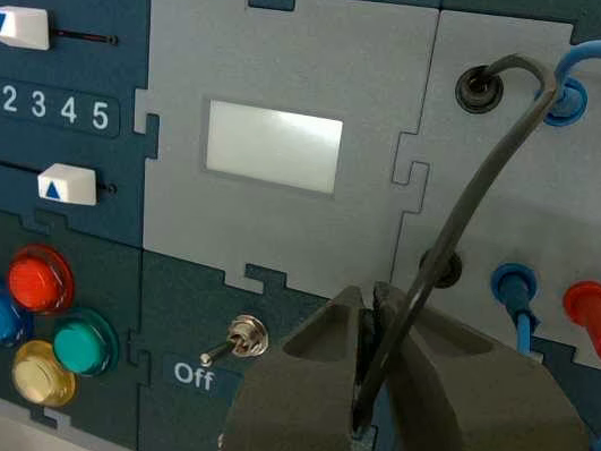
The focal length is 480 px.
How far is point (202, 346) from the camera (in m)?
0.195
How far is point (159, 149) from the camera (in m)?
0.181
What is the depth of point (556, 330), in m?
0.154
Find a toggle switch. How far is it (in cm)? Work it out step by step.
Pixel: (15, 24)
Opposite edges: (14, 46), (18, 7)
Apparent size = sqrt((18 - 14)**2 + (46 - 7)**2) = 39 px
Real size ~ 1.4 cm
Distance from the camera = focal length * real size / apparent size = 480 * 1.4 / 39 = 17.2 cm
